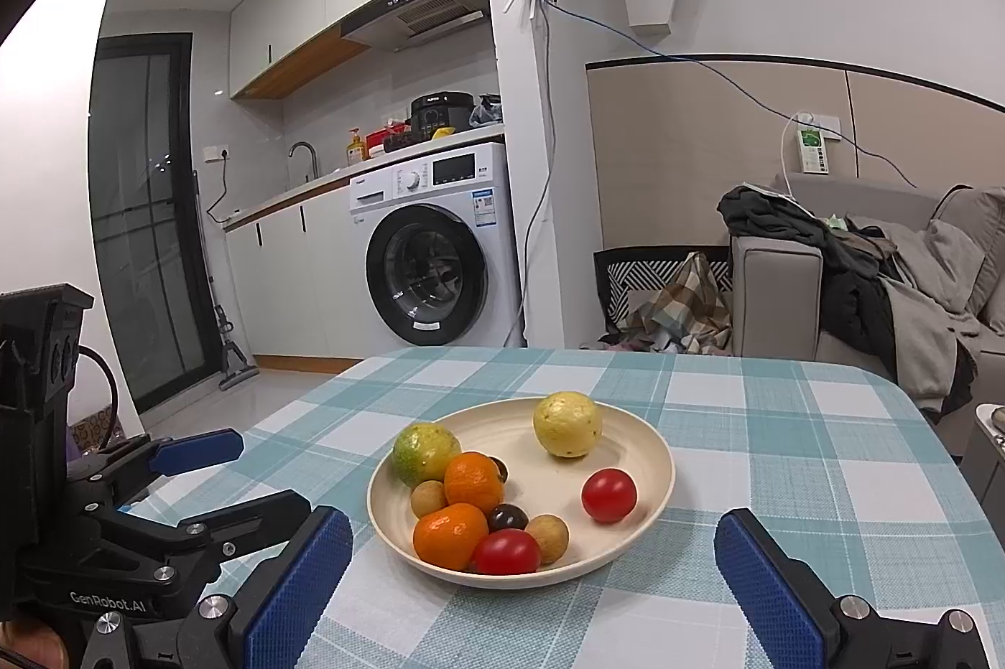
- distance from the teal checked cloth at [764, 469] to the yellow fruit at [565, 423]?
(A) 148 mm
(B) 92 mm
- A
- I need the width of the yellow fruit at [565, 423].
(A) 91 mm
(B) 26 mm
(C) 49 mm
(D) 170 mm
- C
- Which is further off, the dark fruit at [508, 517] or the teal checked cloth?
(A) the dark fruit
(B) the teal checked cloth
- B
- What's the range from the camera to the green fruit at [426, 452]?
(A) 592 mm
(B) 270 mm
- B
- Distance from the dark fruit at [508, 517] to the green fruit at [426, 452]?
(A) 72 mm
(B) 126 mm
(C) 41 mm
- A
